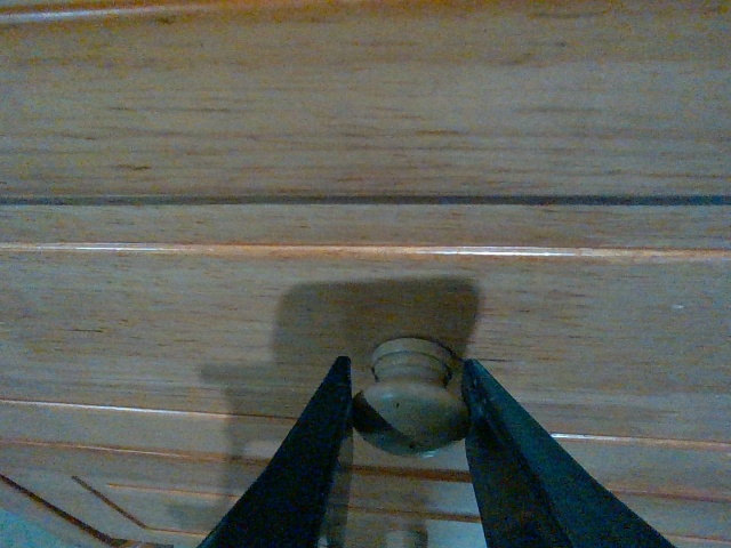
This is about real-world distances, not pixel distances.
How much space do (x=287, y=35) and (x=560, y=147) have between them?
3.9 centimetres

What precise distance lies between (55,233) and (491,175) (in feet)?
0.258

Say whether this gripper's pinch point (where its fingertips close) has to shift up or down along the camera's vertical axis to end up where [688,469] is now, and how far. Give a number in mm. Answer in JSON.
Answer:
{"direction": "down", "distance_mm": 35}

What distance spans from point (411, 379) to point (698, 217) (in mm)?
54

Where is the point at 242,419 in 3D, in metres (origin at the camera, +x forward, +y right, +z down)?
(0.134, -0.036, 0.041)

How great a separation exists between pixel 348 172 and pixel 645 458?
0.123m

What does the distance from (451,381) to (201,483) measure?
0.129 m

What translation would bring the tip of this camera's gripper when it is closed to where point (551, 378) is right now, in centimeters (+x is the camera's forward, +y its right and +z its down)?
(0.1, 3.3, 0.1)

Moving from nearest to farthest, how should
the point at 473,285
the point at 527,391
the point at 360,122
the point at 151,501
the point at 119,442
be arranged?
1. the point at 360,122
2. the point at 473,285
3. the point at 527,391
4. the point at 119,442
5. the point at 151,501

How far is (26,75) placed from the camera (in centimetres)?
6.2

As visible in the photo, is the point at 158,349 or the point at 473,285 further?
the point at 158,349

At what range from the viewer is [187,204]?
0.249 ft

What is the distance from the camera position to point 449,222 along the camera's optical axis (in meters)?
0.074

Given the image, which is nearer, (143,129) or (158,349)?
(143,129)

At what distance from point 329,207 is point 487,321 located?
0.128ft

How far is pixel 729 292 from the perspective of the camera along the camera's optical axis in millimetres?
79

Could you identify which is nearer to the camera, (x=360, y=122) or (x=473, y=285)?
(x=360, y=122)

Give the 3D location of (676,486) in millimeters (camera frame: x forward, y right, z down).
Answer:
(144, 99, 66)

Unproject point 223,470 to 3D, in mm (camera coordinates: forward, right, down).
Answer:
(169, -53, 71)

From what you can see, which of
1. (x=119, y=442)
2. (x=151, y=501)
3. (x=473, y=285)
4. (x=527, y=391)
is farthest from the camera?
(x=151, y=501)

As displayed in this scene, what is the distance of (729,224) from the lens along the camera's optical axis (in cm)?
7.0

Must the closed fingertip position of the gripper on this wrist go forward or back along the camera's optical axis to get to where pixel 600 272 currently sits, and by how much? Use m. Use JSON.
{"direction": "back", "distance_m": 0.024}

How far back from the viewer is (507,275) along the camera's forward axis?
8.1 centimetres

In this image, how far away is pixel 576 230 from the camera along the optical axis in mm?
73

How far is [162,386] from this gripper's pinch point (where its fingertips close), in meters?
0.068

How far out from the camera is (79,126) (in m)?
0.067

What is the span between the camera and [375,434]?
0.088 m
